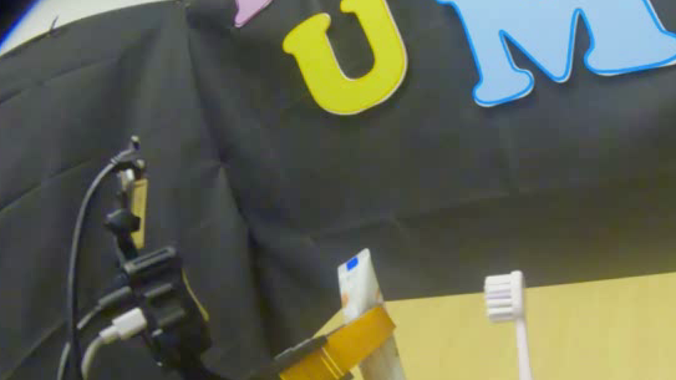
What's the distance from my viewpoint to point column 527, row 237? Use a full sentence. The depth of point column 527, row 237 is 68.0 centimetres.
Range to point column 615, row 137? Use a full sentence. Point column 615, row 137 is at a depth of 50.9 centimetres.
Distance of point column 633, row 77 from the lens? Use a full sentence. From the viewpoint of this photo, point column 633, row 77 is 46.1 centimetres away.
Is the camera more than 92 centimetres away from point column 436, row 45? No
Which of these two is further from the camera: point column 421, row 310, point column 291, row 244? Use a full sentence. Seen from the camera, of point column 421, row 310 and point column 291, row 244 the further one is point column 291, row 244.
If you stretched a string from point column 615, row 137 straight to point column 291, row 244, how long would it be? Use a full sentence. In the real scene, point column 615, row 137 and point column 291, row 244 are separated by 91.2 centimetres, point to point.
